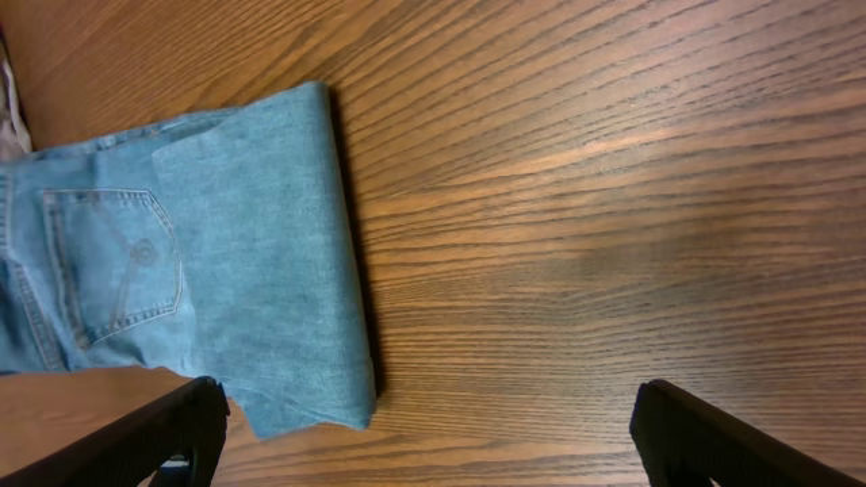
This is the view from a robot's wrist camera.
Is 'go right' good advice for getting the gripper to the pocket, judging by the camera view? No.
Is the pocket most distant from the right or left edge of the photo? Right.
